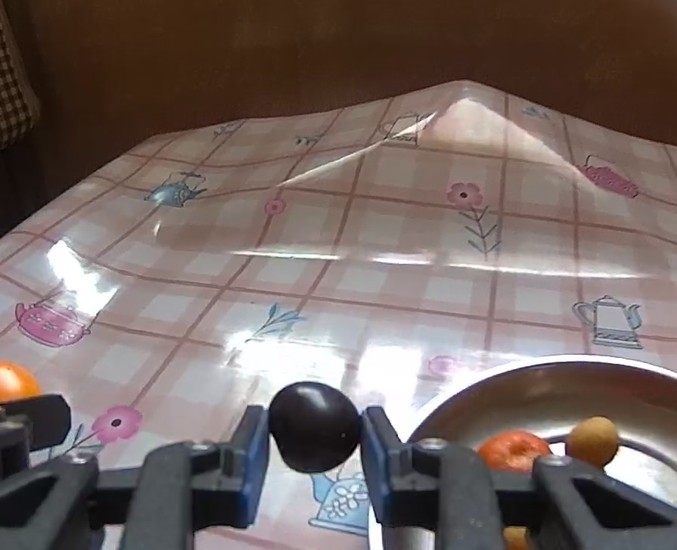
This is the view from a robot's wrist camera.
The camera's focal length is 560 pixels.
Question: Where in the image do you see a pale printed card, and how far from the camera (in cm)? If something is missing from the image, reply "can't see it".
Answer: can't see it

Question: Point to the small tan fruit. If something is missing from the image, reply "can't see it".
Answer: 594,441

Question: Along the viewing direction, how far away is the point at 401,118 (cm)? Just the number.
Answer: 50.4

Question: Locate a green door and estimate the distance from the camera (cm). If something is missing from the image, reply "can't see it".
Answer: can't see it

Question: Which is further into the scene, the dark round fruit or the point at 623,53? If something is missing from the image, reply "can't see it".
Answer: point at 623,53

